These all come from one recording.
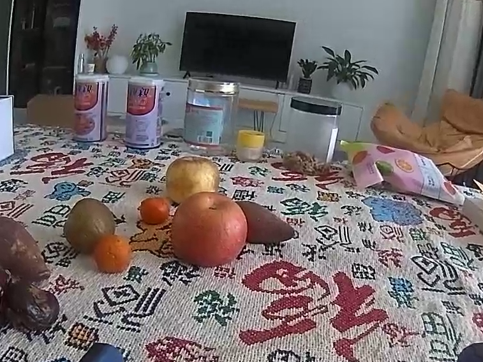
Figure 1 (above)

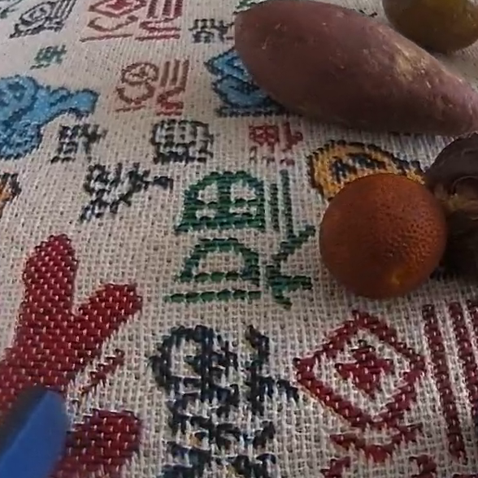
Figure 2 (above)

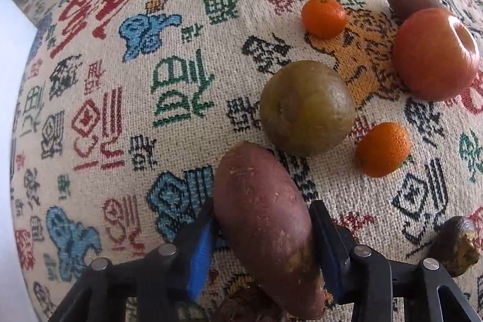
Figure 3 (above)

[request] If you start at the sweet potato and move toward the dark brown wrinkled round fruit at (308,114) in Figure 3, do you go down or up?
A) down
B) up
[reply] B) up
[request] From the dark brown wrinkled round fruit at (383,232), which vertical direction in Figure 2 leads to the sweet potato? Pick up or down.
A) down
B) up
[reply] B) up
